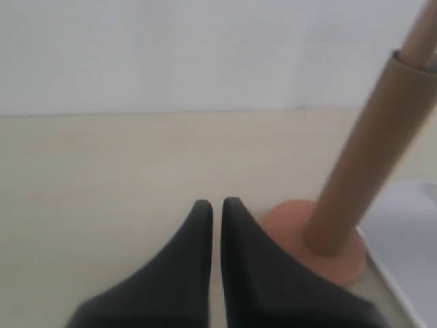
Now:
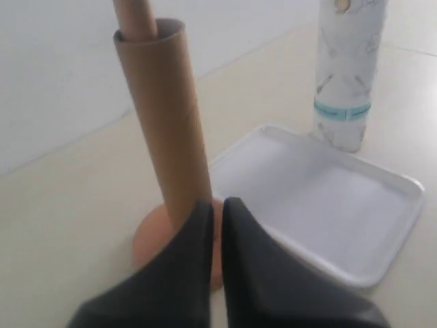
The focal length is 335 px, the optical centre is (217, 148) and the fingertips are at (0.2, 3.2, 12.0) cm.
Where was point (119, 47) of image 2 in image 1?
[390, 63]
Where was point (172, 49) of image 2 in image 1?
[434, 85]
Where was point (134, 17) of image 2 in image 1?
[419, 45]
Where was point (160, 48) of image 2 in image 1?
[425, 80]
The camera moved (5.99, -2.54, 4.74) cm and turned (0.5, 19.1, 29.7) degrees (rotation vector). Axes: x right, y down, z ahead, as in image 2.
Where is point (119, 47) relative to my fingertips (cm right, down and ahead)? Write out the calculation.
Match in image 1: (390, 63)
Lens distortion: small
Without the rotation = (390, 63) rotated by (-0.5, -19.1, -29.7) degrees = (213, 31)
Disparity in x = 213 - 119 = 94 px
Pixels from centre = 213 - 217 = -4 px
Depth = (focal length * move right - pixels from centre * move ahead) / disparity = (335 * 5.99 - (-4) * 4.74) / 94 = (2006.65 - (-18.96)) / 94 = 2025.61 / 94 = 21.5 cm
Right of the camera = (x - centre x) * depth / focal length = (119 - 217) * 21.5 / 335 = -6.3 cm
Down from the camera = (y - centre y) * depth / focal length = (47 - 148) * 21.5 / 335 = -6.5 cm
Offset = (right, down, depth) - fingertips = (-6.3, -6.5, 21.5) - (0.2, 3.2, 12.0) = (-6.5, -9.7, 9.5) cm
Would closing now pinch that exact spot? no
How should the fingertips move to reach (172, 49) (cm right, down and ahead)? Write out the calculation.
Match in image 1: (434, 85)
Lens distortion: small
Without the rotation = (434, 85) rotated by (-0.5, -19.1, -29.7) degrees = (254, 34)
Disparity in x = 254 - 172 = 82 px
Pixels from centre = 254 - 217 = 37 px
Depth = (focal length * move right - pixels from centre * move ahead) / disparity = (335 * 5.99 - 37 * 4.74) / 82 = (2006.65 - 175.38) / 82 = 1831.27 / 82 = 22.3 cm
Right of the camera = (x - centre x) * depth / focal length = (172 - 217) * 22.3 / 335 = -3.0 cm
Down from the camera = (y - centre y) * depth / focal length = (49 - 148) * 22.3 / 335 = -6.6 cm
Offset = (right, down, depth) - fingertips = (-3.0, -6.6, 22.3) - (0.2, 3.2, 12.0) = (-3.2, -9.8, 10.3) cm
Would closing now pinch that exact spot? no
